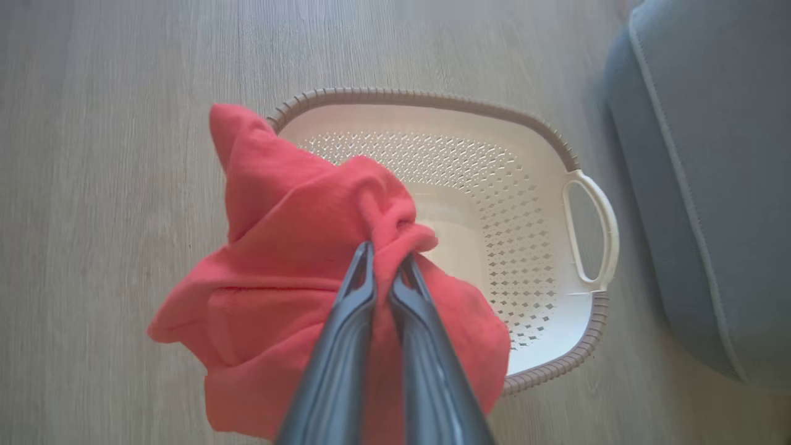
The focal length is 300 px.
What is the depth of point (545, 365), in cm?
24.0
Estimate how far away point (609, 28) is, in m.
0.62
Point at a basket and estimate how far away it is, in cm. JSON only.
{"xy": [484, 165], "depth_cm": 34.2}
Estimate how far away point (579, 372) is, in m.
0.42
